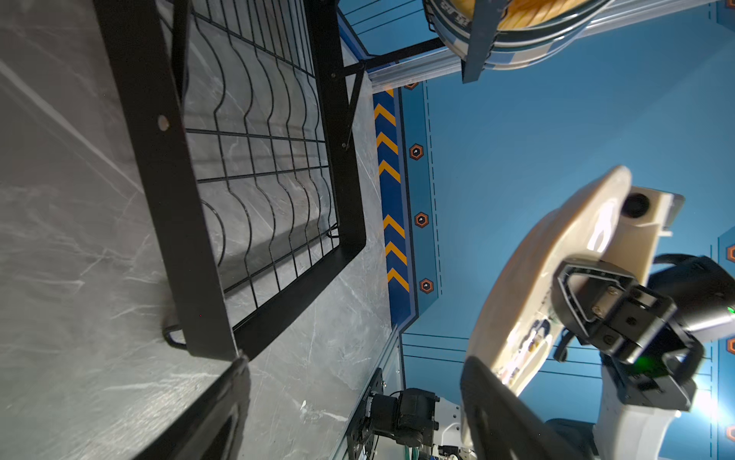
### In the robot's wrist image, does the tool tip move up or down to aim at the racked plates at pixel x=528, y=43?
up

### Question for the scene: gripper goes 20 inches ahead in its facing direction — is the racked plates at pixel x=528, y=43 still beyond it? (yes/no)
no

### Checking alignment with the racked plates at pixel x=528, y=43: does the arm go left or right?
right

